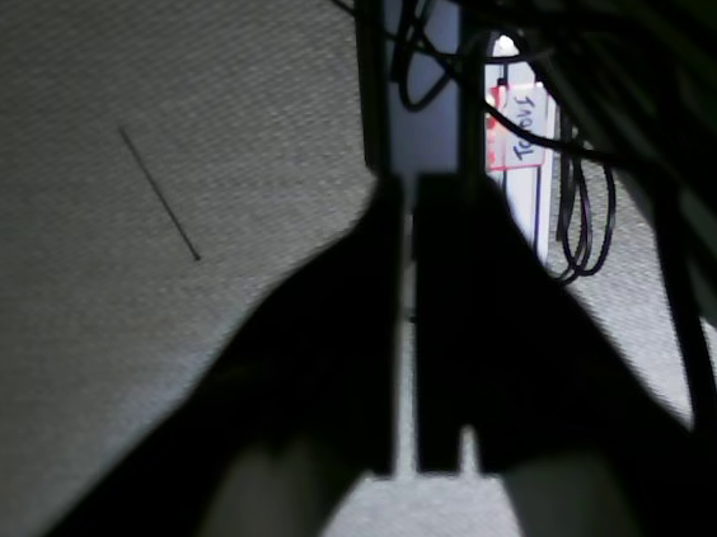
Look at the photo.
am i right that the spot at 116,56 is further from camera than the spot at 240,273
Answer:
Nope
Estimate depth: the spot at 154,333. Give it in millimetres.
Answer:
Around 815 millimetres
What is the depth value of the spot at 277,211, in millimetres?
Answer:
Around 718 millimetres
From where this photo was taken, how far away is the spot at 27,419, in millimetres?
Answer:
Around 905 millimetres
